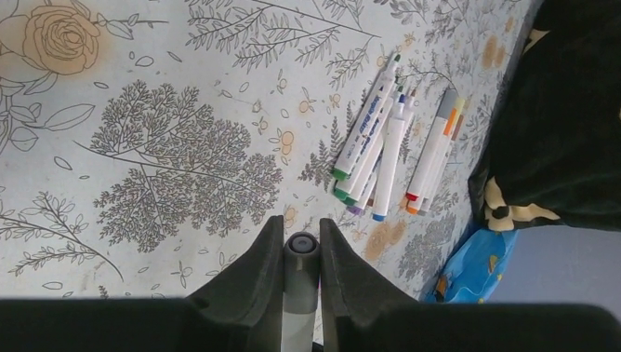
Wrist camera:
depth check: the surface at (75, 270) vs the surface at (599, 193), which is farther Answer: surface at (599, 193)
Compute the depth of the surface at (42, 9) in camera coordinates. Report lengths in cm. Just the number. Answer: 14.7
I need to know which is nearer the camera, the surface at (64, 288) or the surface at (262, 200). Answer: surface at (64, 288)
